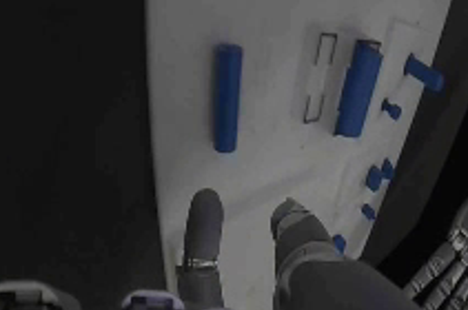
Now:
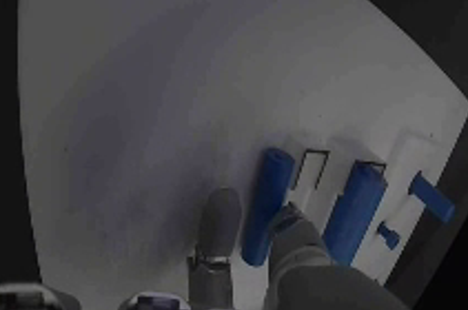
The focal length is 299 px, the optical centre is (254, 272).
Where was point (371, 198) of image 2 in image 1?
[371, 72]
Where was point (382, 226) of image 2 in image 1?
[386, 103]
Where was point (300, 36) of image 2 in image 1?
out of view
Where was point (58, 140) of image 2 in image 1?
[166, 35]
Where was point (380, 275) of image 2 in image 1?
[390, 152]
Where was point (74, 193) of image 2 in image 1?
[175, 72]
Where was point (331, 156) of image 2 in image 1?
[339, 38]
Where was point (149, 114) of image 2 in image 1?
[220, 16]
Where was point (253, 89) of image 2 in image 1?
out of view
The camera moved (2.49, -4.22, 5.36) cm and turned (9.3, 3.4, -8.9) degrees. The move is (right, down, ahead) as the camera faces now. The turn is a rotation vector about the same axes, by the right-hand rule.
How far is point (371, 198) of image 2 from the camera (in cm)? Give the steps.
Match in image 1: (371, 72)
Lens distortion: too large to triangulate
Depth ≈ 15.7 cm
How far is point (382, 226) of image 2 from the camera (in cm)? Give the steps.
Match in image 1: (386, 103)
Lens distortion: too large to triangulate
Depth ≈ 24.5 cm
